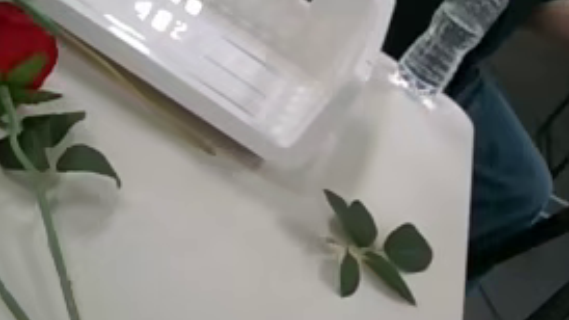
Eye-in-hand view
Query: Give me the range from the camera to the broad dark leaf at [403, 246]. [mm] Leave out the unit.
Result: 722
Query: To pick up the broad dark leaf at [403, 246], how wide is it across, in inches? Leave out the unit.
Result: 1.7
